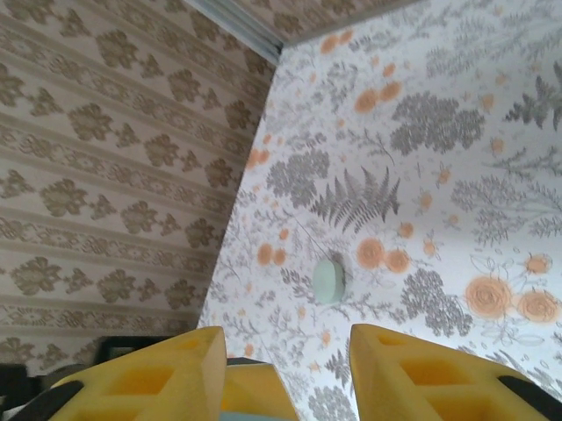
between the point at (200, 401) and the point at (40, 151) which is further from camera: the point at (40, 151)
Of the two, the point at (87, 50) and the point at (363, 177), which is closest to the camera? the point at (363, 177)
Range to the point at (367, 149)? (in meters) 0.504 metres
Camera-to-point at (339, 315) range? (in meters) 0.463 metres
